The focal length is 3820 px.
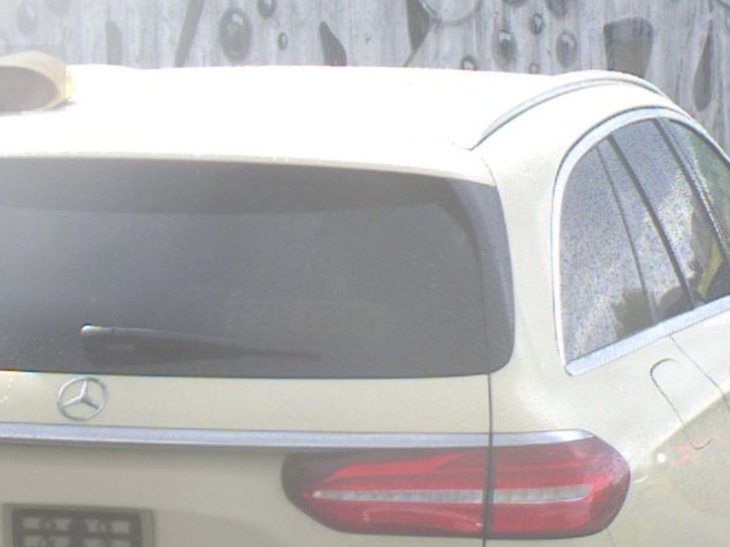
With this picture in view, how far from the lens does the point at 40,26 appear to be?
1671 cm

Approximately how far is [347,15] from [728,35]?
2908 millimetres

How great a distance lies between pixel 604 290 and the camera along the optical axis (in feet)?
21.1

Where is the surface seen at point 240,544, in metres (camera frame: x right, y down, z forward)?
(-0.19, 0.41, 5.88)

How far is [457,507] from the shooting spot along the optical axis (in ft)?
19.0

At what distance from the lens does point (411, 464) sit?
5.82 m

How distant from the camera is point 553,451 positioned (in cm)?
585

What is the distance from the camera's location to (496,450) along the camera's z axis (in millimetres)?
5840

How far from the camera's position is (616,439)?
606 cm

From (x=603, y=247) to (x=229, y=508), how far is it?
0.87m

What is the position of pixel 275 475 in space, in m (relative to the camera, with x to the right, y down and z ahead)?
(-0.14, 0.31, 5.87)

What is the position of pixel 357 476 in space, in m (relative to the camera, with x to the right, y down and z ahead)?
(-0.01, 0.31, 5.82)

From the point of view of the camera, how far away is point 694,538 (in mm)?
6201

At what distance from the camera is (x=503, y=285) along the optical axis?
240 inches

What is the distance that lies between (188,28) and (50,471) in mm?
11776

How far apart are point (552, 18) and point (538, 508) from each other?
13871mm
